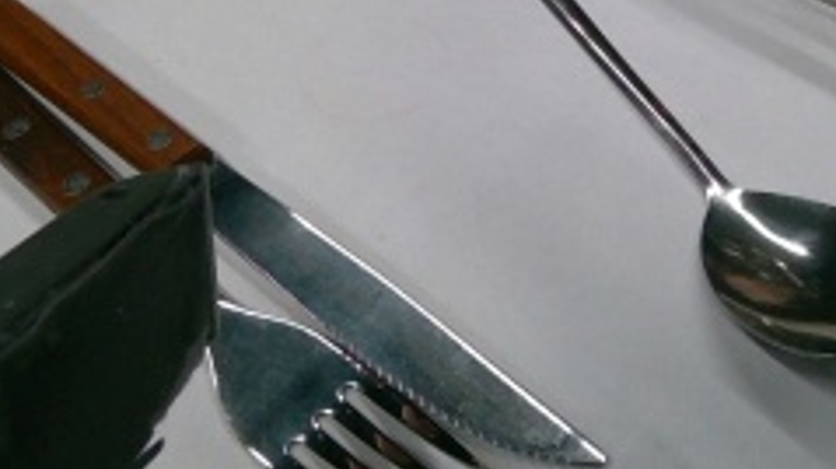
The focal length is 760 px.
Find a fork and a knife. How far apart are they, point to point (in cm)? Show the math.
Fork: pixel (306, 404), depth ~ 13.7 cm
Knife: pixel (379, 323), depth ~ 14.8 cm
Gap across the image ~ 1.7 cm
Depth gap = 14.8 - 13.7 = 1.1 cm
Straight-line distance = sqrt(gap across the image**2 + depth gap**2) = sqrt(1.7**2 + 1.1**2) = 2.0 cm
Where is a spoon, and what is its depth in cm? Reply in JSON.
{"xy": [827, 285], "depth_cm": 13.9}
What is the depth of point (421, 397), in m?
0.137
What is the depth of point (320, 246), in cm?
16.0
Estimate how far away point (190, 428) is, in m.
0.136
